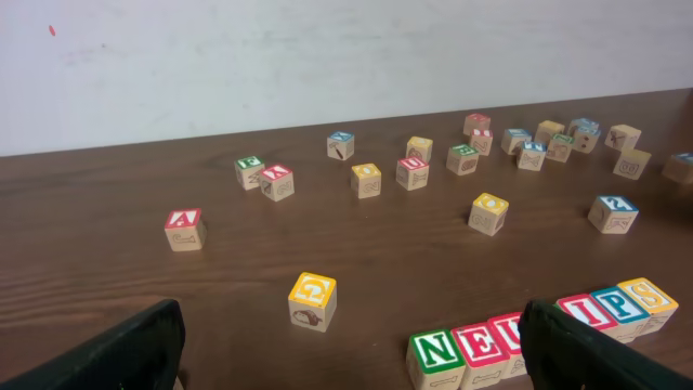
Measured across, the block seen at [314, 293] comes to 0.039 m.
The depth of the green-faced cube seen at [249, 166] is 0.440 m.
